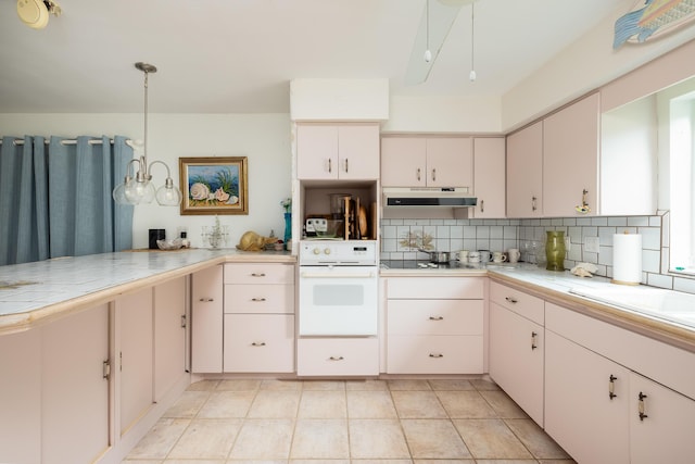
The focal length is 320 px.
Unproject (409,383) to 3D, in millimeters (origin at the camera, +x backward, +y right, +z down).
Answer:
(-2523, 485, 1173)

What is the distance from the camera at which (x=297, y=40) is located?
6.37ft

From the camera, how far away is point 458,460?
1688mm

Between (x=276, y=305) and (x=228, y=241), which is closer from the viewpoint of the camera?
(x=276, y=305)

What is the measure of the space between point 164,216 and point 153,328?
5.00ft

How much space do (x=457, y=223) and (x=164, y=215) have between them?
2868 mm

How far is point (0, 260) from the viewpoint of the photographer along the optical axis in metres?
3.06

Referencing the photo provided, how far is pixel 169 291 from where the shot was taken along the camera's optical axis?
2.25m

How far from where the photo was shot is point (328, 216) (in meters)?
2.89

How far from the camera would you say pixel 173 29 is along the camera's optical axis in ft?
6.05

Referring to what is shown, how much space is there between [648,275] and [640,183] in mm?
512

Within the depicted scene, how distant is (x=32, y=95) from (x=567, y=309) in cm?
416

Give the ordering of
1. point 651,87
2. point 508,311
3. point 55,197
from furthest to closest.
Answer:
1. point 55,197
2. point 508,311
3. point 651,87

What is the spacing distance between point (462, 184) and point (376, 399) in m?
1.87

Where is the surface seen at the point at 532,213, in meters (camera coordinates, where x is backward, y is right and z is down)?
(-2.48, 1.41, -0.14)

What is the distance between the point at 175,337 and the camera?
7.67 ft

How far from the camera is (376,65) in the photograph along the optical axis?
87.9 inches

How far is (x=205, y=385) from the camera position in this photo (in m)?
2.50

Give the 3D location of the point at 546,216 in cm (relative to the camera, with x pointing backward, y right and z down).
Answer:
(-234, 143, -11)

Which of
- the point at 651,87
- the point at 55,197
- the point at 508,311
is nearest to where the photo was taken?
the point at 651,87

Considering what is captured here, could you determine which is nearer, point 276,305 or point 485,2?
point 485,2

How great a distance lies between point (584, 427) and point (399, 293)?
1310 mm
